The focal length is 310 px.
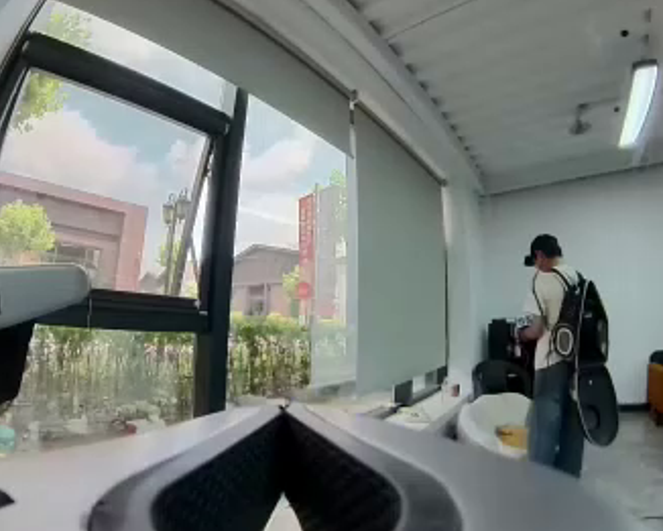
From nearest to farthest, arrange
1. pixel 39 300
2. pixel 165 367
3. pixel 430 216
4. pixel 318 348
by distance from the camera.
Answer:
1. pixel 39 300
2. pixel 165 367
3. pixel 318 348
4. pixel 430 216

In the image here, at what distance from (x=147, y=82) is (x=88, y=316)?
35.17 inches

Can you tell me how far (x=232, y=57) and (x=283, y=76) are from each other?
0.33 m

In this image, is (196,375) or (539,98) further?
(539,98)

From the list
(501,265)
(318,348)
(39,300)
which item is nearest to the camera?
(39,300)

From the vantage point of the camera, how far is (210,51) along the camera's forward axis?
1.11m

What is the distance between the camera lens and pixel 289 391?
137.6 cm

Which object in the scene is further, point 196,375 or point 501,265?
point 501,265

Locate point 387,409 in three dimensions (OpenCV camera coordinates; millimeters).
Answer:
(423, 1044, 2124)

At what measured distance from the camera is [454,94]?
2337mm

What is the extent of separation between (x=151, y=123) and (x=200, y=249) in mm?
544

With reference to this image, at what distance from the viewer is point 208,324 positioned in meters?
1.07

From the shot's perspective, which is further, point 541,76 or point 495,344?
point 495,344

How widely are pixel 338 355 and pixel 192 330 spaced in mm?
877

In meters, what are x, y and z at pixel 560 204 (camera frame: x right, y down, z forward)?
(2.827, -0.721, 3.363)

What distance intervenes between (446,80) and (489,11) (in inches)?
27.25

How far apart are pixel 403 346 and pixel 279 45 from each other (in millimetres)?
2102

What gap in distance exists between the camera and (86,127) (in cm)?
80.7

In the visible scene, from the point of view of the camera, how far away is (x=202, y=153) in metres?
1.16

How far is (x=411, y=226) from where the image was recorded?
8.146ft

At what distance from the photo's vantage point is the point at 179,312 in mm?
987

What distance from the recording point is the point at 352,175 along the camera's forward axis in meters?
1.86

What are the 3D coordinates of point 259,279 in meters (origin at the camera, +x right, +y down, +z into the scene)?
(-0.307, 0.062, 1.279)
